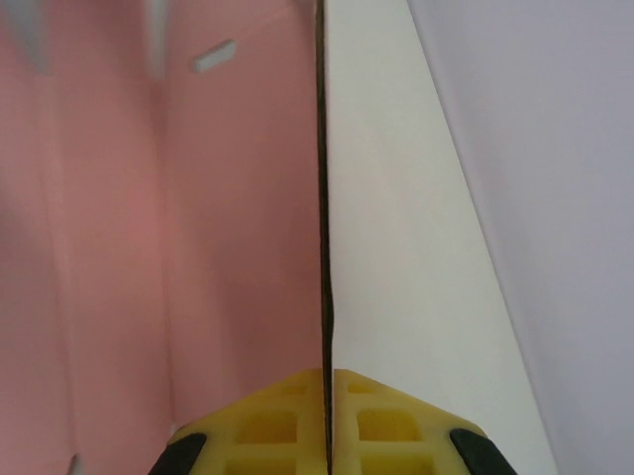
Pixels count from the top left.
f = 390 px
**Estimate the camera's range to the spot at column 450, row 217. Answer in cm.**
~37.8 centimeters

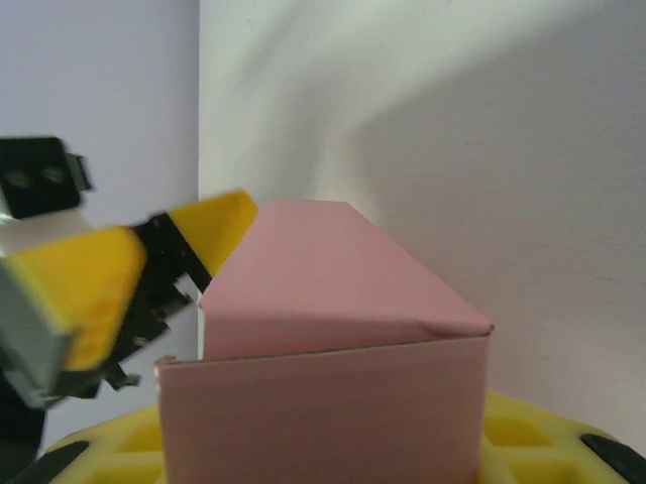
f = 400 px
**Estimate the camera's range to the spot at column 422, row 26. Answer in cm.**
~18.2 centimeters

